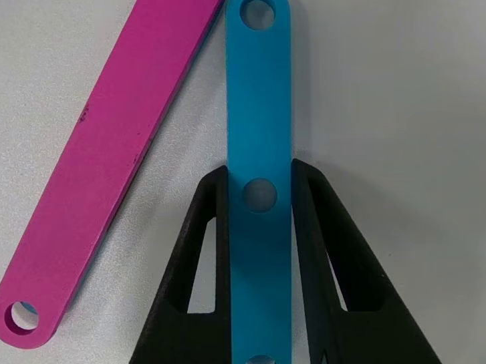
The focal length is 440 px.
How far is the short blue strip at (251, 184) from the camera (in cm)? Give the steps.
True size: about 1.7 cm
Edges: (229, 184), (290, 184)
Size in the image = 290 - 229 = 61 px
Distance = focal length * true size / size in the image = 440 * 1.7 / 61 = 12.3 cm
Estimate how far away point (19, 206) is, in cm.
12.7
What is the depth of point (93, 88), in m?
0.117
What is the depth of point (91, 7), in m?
0.123
